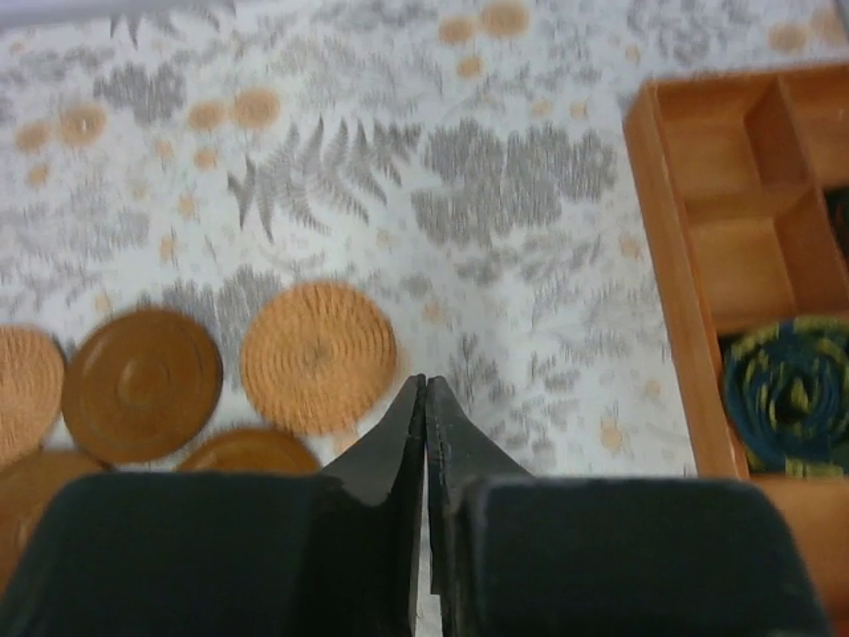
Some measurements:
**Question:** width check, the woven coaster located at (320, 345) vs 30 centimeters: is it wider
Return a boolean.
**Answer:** false

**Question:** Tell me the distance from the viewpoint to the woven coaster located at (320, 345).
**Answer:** 35.4 centimeters

